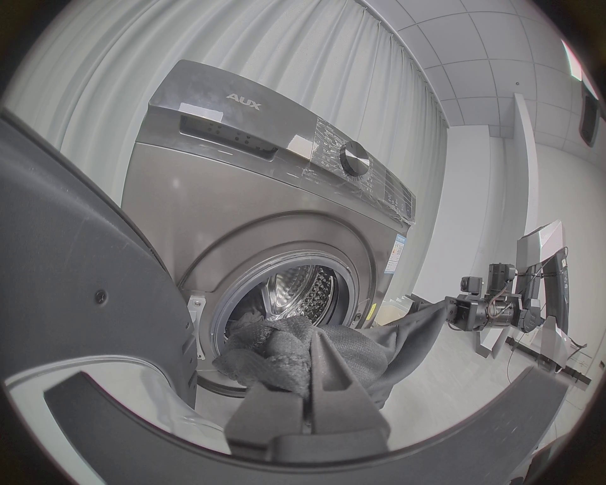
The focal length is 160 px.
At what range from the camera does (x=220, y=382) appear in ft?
0.814

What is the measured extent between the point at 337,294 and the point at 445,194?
2668mm

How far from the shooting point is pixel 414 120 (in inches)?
48.24

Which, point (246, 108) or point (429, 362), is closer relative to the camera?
point (246, 108)

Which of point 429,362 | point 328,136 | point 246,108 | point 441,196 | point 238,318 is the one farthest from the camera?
point 441,196

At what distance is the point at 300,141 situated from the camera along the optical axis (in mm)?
202

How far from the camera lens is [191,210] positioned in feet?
0.551

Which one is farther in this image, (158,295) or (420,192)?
(420,192)

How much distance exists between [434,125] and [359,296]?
258.8 cm

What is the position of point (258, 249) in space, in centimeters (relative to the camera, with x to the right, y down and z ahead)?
(-6.4, 1.2, 23.3)

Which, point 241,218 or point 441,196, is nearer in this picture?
point 241,218

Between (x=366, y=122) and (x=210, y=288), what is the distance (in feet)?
4.167

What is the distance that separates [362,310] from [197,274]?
0.406 m

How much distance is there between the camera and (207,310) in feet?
0.694

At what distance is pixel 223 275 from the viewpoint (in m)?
0.215

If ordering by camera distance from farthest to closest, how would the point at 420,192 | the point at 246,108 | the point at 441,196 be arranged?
1. the point at 441,196
2. the point at 420,192
3. the point at 246,108

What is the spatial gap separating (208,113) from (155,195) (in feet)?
0.359

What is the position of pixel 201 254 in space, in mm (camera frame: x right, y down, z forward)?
(-129, 17, 189)

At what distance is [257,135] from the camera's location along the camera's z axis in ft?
0.558

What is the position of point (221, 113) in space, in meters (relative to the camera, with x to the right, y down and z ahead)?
(-0.092, -0.144, 0.144)

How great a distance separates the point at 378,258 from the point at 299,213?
24.5 cm

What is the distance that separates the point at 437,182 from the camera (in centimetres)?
179.5

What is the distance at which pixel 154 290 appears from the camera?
9.0 centimetres
